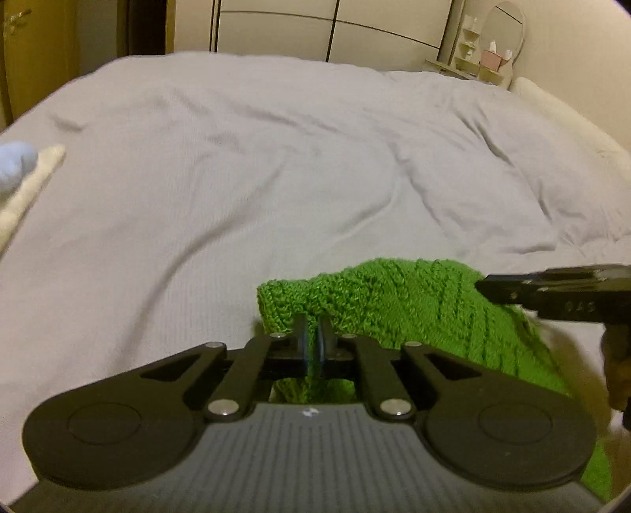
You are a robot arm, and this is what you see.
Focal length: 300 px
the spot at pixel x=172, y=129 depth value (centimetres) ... 33.9
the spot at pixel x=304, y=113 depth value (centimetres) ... 45.3
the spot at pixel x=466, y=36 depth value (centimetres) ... 136.8
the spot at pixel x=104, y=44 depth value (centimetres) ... 159.7
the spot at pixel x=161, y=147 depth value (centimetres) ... 31.0
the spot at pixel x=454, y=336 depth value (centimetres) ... 16.1
